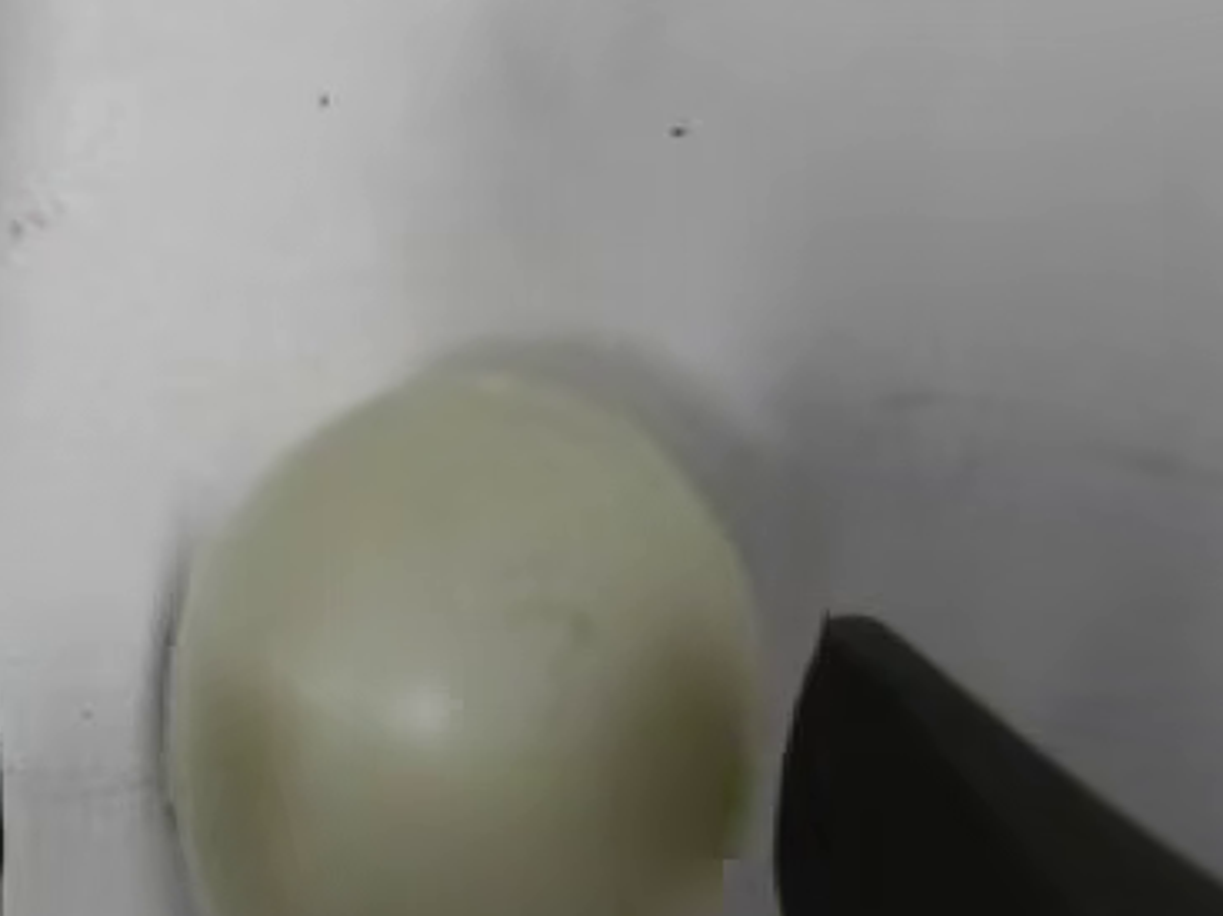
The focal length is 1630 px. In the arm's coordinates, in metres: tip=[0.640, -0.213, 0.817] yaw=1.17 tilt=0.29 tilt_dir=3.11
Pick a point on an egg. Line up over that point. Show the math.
Egg: at (461, 721)
Spot straight below the gripper: (394, 768)
Gap right in the picture ≈ 0.005 m
Gap up in the picture ≈ 0.004 m
Picture right, in the arm's axes = (cos(yaw), sin(yaw)) = (cos(1.17), sin(1.17)) = (0.390, 0.921)
Picture up, in the arm's axes = (-sin(yaw), cos(yaw)) = (-0.921, 0.390)
Move = gap right × picture right + gap up × picture up = 0.005 × (0.390, 0.921) + 0.004 × (-0.921, 0.390) = (-0.002, 0.006) m
Target = tip + move = (0.640, -0.213) + (-0.002, 0.006) = (0.638, -0.207) m
Length of the move = √((-0.002)² + 0.006²) = 0.006 m
Already lined up (within 0.02 m)? 0.006 < 0.02, so yes
